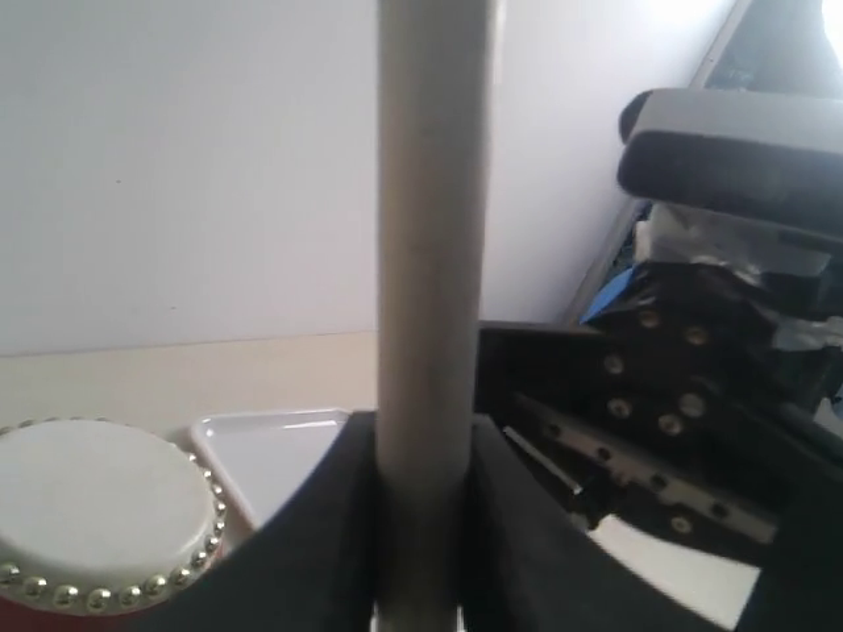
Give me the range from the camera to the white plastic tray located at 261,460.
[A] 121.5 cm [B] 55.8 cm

B

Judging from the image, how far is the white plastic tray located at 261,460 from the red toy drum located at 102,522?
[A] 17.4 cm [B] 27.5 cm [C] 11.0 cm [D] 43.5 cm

B

